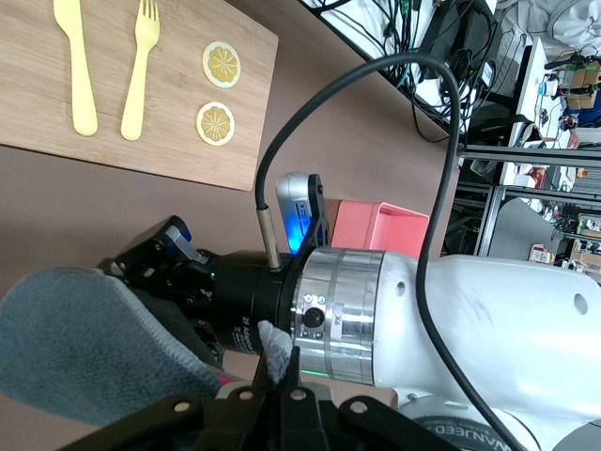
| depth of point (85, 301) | 19 centimetres |
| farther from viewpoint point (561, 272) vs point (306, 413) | point (561, 272) |
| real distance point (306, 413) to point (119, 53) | 45 centimetres |
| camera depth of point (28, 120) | 36 centimetres |
